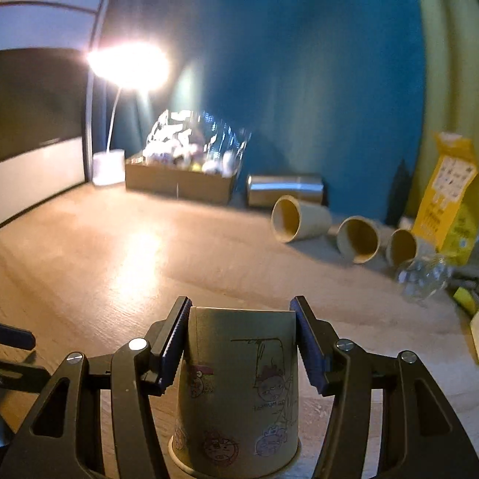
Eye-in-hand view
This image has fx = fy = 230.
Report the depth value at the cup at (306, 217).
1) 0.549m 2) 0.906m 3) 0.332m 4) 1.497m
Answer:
3
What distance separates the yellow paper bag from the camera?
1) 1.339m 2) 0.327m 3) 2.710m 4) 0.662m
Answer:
2
